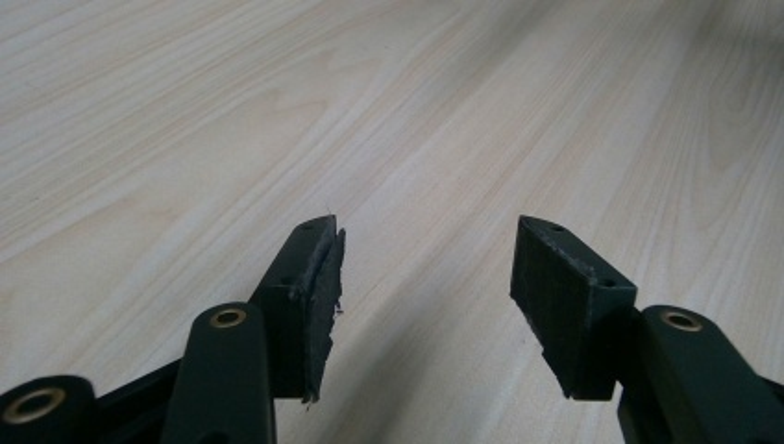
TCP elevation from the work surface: 3.7 cm
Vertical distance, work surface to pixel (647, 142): 0.0 cm
